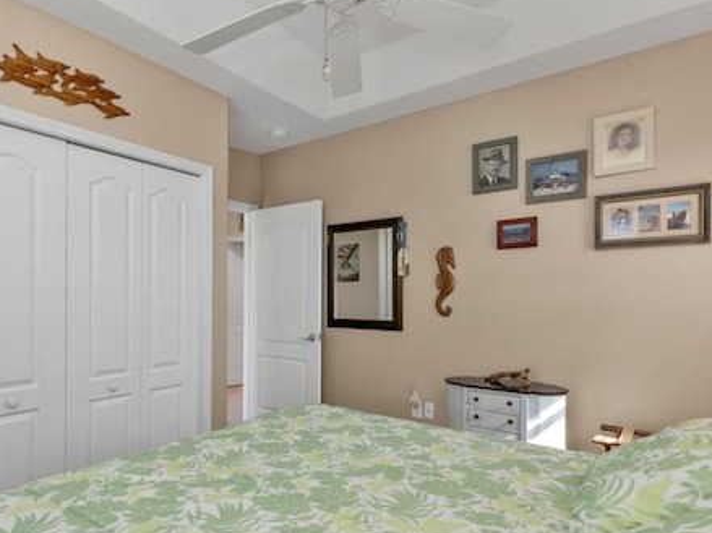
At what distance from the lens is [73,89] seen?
238 centimetres

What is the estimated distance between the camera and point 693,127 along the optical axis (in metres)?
2.66

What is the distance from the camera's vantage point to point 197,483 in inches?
50.0

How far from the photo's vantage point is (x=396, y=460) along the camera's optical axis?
1524 millimetres

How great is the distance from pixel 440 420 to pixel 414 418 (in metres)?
0.20

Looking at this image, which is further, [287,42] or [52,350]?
[287,42]

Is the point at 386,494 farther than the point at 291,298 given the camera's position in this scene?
No

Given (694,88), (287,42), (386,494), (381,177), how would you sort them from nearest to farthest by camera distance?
1. (386,494)
2. (694,88)
3. (287,42)
4. (381,177)

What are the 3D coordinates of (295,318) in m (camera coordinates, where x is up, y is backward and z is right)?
(-0.44, -3.95, -0.51)

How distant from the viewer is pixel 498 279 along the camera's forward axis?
10.4ft

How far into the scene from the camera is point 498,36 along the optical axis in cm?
198

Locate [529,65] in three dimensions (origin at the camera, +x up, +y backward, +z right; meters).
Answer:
(1.16, -2.95, 0.99)

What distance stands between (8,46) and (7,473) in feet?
6.39

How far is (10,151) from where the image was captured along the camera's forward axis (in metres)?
2.15

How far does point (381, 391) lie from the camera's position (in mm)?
3614

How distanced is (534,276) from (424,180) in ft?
3.36

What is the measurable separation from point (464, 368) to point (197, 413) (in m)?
1.77

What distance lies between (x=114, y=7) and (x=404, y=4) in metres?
1.41

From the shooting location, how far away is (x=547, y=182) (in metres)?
3.05

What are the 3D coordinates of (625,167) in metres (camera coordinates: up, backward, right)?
(0.54, -2.80, 1.47)

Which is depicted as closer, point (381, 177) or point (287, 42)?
point (287, 42)

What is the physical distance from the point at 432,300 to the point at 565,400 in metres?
1.06

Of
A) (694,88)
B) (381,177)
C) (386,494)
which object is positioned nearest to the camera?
(386,494)
